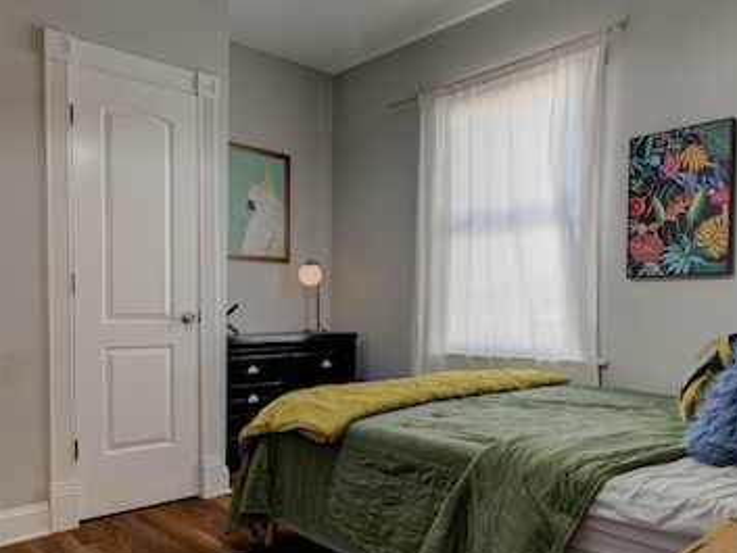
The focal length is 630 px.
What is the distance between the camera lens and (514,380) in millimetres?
3021

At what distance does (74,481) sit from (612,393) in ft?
8.04

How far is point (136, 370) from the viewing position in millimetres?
2943

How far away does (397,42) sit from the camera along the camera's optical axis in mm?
4396

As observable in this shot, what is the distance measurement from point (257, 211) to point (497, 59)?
1769mm

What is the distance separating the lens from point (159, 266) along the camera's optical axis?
121 inches

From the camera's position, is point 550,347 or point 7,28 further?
point 550,347

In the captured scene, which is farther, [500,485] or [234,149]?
[234,149]

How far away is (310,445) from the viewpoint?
225cm

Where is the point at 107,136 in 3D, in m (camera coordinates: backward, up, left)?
(-2.92, 0.63, 1.20)

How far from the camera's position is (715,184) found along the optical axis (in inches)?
118

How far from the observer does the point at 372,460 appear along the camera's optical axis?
2.02 m

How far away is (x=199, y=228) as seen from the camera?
3.23 m

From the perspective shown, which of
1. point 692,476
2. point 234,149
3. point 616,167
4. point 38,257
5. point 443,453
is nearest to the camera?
point 692,476

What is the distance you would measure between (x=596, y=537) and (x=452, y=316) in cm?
245

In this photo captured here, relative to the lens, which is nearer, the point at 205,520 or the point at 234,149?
the point at 205,520

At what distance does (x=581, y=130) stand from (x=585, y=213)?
434 millimetres

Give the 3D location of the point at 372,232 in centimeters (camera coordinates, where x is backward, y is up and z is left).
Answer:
(-453, 29, -2)

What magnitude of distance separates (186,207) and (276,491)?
1544 mm

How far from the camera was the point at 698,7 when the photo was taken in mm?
3135

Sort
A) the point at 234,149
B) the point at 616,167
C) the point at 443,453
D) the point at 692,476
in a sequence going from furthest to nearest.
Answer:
the point at 234,149, the point at 616,167, the point at 443,453, the point at 692,476

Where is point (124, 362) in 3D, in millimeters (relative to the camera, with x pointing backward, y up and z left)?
(-2900, -408, 1155)

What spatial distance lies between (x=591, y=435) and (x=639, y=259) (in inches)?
61.9
